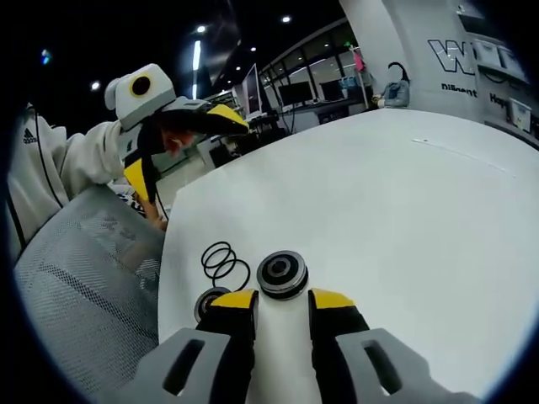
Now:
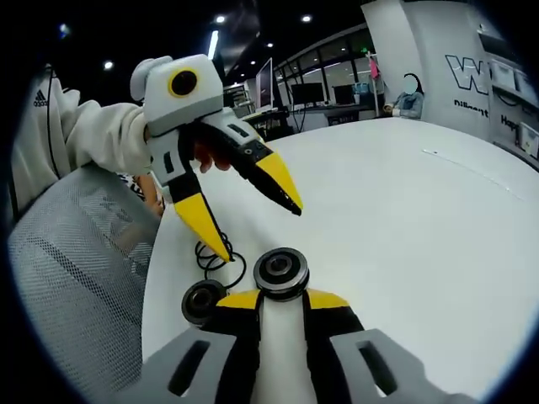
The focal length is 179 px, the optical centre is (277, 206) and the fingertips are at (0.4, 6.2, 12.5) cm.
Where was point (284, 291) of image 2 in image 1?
[285, 290]
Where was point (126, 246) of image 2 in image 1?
[133, 263]
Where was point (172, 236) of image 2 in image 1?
[177, 249]
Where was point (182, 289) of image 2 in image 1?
[193, 299]
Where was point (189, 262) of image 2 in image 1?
[197, 272]
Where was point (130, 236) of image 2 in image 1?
[136, 253]
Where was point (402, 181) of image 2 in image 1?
[393, 173]
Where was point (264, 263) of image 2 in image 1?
[265, 267]
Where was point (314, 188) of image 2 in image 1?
[307, 189]
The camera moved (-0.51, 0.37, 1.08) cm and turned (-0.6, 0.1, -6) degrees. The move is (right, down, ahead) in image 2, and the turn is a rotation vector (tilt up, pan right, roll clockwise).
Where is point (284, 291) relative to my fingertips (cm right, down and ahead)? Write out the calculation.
In image 1: (285, 290)
Lens distortion: small
With the camera's turn undone = (285, 290) rotated by (0.6, -0.1, 6) degrees = (276, 288)
Shift in x = 276 - 284 = -8 px, too small to triangulate
Depth ≈ 11.2 cm
Right of the camera ≈ 0.5 cm
Down from the camera ≈ 5.8 cm
Offset = (right, down, depth) - fingertips = (0.5, 5.8, 11.2) - (0.4, 6.2, 12.5) = (0.1, -0.4, -1.3) cm
Would the fingertips close on that exact spot? yes
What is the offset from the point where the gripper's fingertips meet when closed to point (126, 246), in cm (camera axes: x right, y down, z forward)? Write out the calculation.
In image 1: (133, 263)
Lens distortion: too large to triangulate
Depth ≈ 19.7 cm
Right of the camera ≈ -23.3 cm
Down from the camera ≈ 6.1 cm
Offset = (right, down, depth) - fingertips = (-23.3, 6.1, 19.7) - (0.4, 6.2, 12.5) = (-23.7, -0.1, 7.2) cm
Would the fingertips close on that exact spot? no
